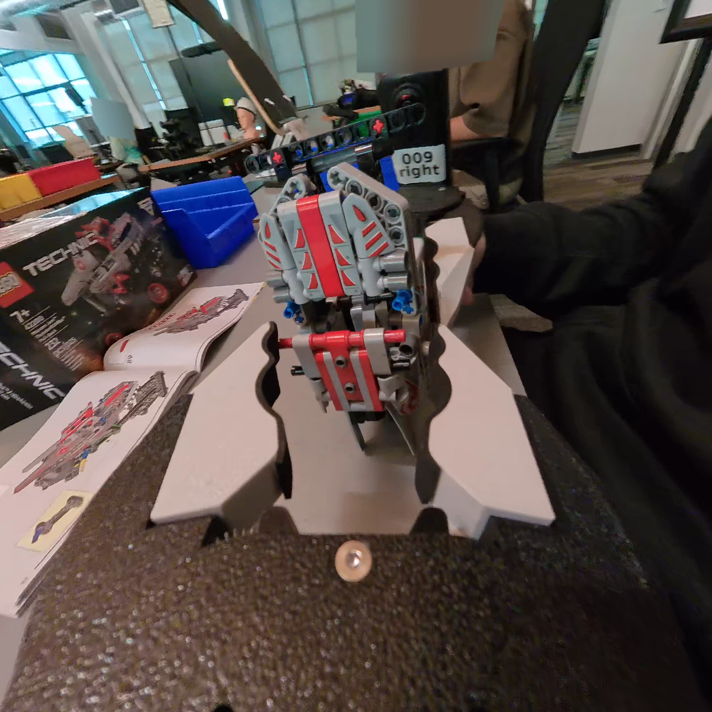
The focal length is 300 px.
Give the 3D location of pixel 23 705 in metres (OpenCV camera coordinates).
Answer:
(-0.043, 0.046, 0.039)

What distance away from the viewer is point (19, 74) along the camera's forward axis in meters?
4.73

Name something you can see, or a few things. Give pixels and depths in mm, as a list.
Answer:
- lego model [339,300]: 136 mm

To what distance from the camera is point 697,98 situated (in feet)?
7.85

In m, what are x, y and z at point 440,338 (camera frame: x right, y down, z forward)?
(0.034, -0.007, 0.120)

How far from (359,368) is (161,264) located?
44.0 cm

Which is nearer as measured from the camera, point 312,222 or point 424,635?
point 424,635

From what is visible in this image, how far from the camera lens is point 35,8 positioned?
175.20 inches

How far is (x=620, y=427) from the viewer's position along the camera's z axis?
20.4 centimetres

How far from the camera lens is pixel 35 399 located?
0.30 m

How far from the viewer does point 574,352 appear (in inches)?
10.45

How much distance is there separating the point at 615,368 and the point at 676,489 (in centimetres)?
8.9

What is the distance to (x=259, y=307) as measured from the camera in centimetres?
39.9

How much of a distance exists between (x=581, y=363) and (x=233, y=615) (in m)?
0.30

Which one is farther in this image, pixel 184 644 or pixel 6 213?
pixel 6 213

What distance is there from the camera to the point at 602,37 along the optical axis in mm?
2630

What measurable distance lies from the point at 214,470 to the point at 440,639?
53mm

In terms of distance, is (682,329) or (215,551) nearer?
(215,551)
